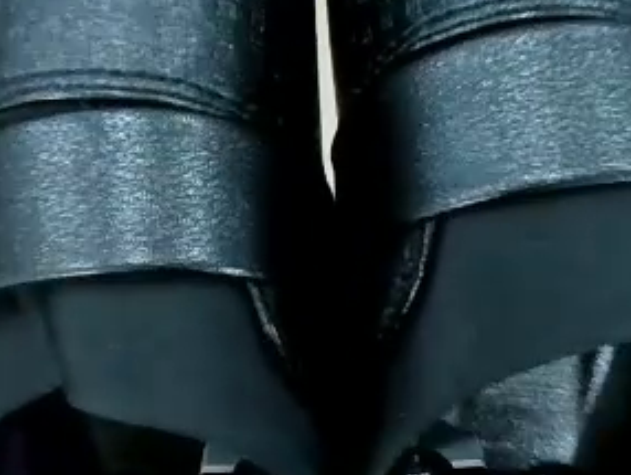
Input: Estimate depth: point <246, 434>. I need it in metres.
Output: around 0.10 metres
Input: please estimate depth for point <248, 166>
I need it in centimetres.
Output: around 11 centimetres
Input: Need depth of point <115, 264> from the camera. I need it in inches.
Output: around 4 inches
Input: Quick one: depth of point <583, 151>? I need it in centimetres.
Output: around 9 centimetres
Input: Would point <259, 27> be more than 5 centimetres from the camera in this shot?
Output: yes
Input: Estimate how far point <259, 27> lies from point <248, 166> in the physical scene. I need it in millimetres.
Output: around 21 millimetres
